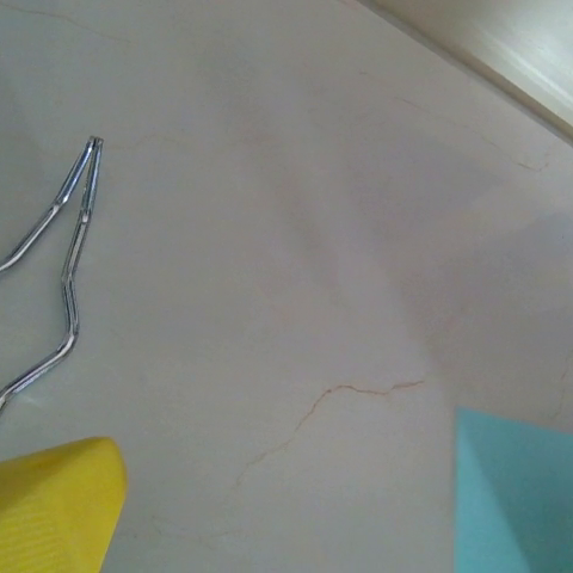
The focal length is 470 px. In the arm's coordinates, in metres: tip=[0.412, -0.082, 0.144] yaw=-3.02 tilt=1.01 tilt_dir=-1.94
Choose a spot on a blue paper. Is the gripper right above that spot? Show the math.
Blue paper: pixel (528, 518)
Where the gripper would land: (170, 471)
Error right in the image ≈ 0.229 m
Error up in the image ≈ -0.028 m
Image right, in the arm's axes = (cos(yaw), sin(yaw)) = (cos(-3.02), sin(-3.02)) = (-0.993, -0.121)
Image up, in the arm's axes = (-sin(yaw), cos(yaw)) = (0.121, -0.993)
Move = error right × image right + error up × image up = 0.229 × (-0.993, -0.121) + (-0.028) × (0.121, -0.993) = (-0.231, 0.000) m
Goal = tip + move = (0.412, -0.082) + (-0.231, 0.000) = (0.181, -0.082) m
Distance to move = √((-0.231)² + 0.000²) = 0.231 m
Lined up (within 0.02 m)? 0.231 ≥ 0.02, so no
